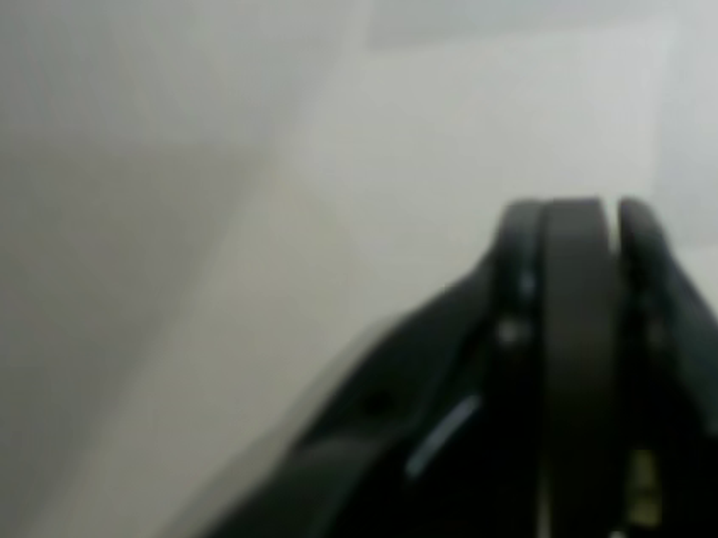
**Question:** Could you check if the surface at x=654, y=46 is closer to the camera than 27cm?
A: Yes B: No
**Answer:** A: Yes

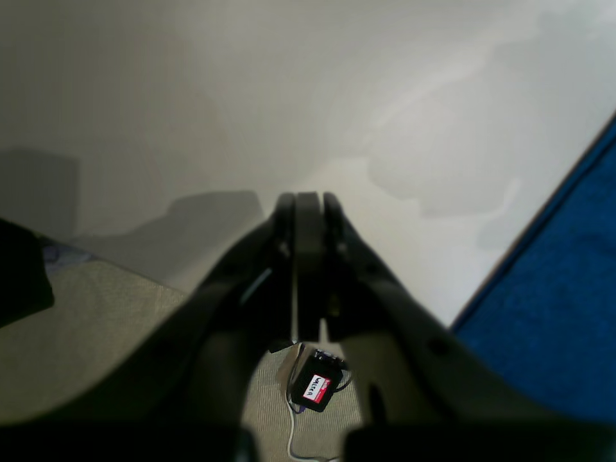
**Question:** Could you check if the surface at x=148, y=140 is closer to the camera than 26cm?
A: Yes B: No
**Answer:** A: Yes

